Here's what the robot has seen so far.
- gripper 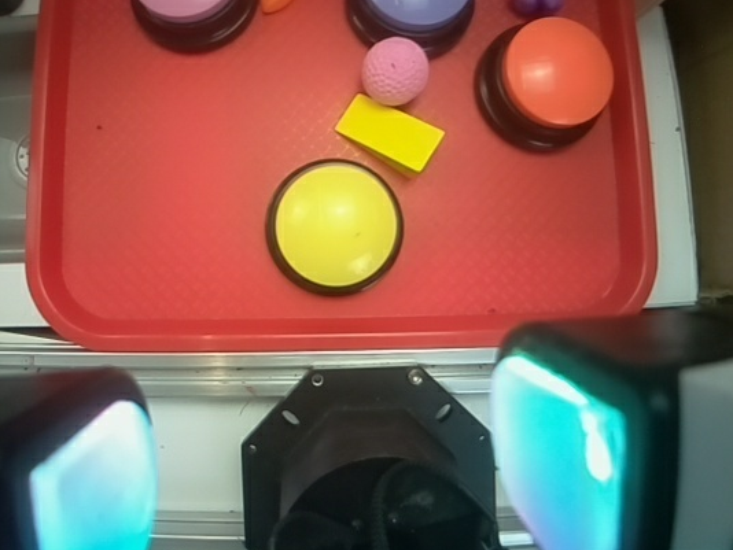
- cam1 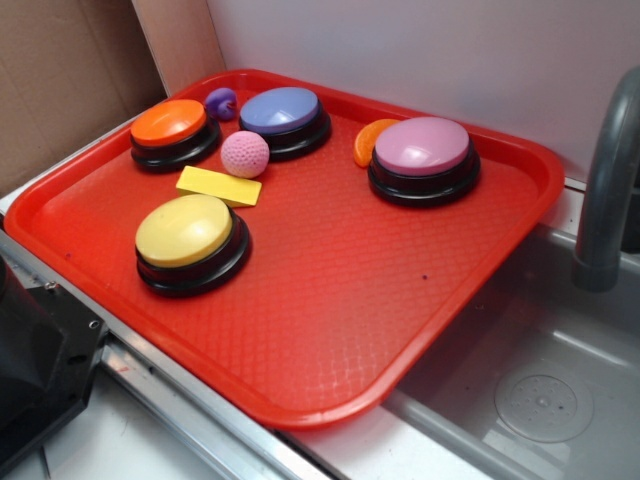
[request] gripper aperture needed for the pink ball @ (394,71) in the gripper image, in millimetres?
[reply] 41 millimetres.
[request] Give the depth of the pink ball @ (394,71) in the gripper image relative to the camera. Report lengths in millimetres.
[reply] 268 millimetres.
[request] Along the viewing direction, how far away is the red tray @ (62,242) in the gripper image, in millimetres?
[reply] 293 millimetres.
